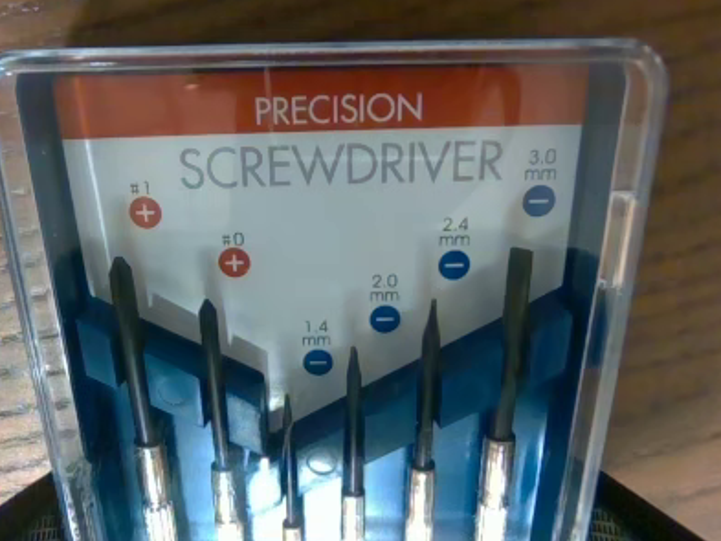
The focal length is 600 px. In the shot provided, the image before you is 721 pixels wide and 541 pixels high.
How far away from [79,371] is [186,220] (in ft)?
0.067

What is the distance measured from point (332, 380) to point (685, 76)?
2.25 inches

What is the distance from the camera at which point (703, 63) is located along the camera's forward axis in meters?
0.076

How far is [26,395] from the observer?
0.286ft

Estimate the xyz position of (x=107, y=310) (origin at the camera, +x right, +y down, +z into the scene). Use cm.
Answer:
(-2.8, 0.4, 6.3)

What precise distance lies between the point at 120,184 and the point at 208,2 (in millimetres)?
26

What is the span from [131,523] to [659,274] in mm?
77

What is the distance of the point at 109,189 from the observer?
0.197 ft

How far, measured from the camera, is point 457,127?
6.1 centimetres

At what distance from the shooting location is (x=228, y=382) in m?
0.066

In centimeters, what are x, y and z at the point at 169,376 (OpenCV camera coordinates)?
(-2.1, 1.2, 6.4)

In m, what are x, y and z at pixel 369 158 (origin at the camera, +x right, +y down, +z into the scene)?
(0.001, -0.011, 0.061)

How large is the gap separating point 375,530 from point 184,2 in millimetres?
68

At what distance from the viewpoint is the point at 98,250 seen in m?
0.062

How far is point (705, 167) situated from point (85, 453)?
0.085 m

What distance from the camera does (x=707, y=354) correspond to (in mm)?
90

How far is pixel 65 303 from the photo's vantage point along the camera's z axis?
0.060 metres

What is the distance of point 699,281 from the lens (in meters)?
0.086
